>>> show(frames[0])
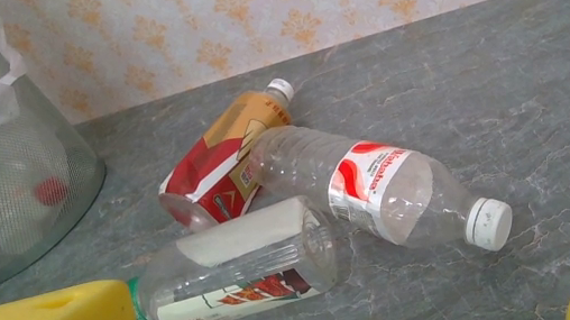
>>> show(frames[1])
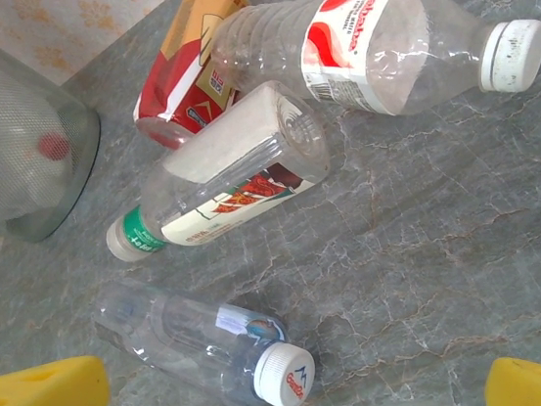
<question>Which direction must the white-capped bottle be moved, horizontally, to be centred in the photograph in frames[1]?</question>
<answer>Left.</answer>
